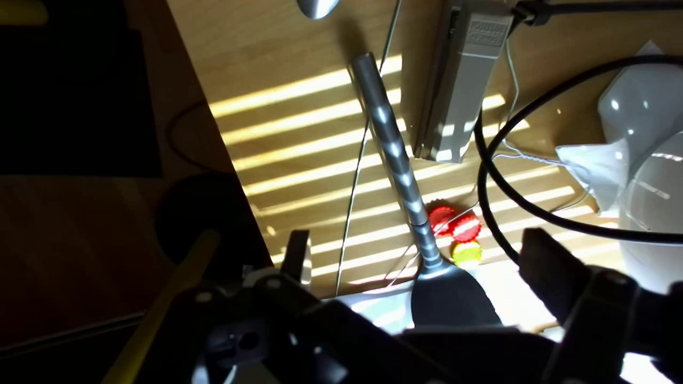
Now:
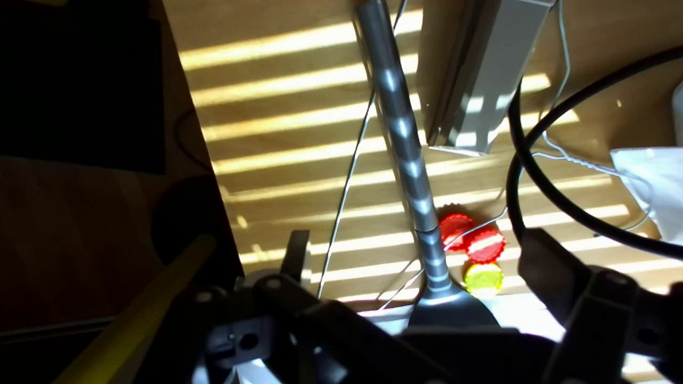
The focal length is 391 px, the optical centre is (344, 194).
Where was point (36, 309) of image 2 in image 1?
[53, 315]
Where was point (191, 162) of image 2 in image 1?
[185, 162]
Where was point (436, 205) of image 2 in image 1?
[425, 201]
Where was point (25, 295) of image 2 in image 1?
[41, 304]
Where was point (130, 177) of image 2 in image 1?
[129, 183]
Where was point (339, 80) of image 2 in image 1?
[339, 114]
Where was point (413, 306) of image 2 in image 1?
[414, 281]
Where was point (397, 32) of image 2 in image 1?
[383, 73]
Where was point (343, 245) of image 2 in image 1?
[354, 240]
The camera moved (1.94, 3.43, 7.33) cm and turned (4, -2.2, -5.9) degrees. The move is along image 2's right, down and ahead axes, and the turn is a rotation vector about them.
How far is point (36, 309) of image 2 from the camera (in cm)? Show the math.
Match in image 1: (53, 315)
Lens distortion: small
With the camera's turn undone = (53, 315) rotated by (-4, 2.2, 5.9) degrees = (58, 312)
Disparity in x = 58 - 36 = 22 px
Pixels from centre = 58 - 344 = -286 px
Depth = (focal length × move right - pixels from centre × move ahead) / disparity = (391 × 1.94 - (-286) × 7.33) / 22 = (758.54 - (-2096.38)) / 22 = 2854.92 / 22 = 129.8 cm
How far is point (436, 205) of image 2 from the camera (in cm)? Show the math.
Match in image 1: (425, 201)
Lens distortion: small
With the camera's turn undone = (425, 201) rotated by (-4, 2.2, 5.9) degrees = (439, 238)
Disparity in y = 238 - 205 = 33 px
Pixels from centre = 238 - 194 = 44 px
Depth = (focal length × move down - pixels from centre × move ahead) / disparity = (391 × 3.43 - 44 × 7.33) / 33 = (1341.13 - 322.52) / 33 = 1018.61 / 33 = 30.9 cm
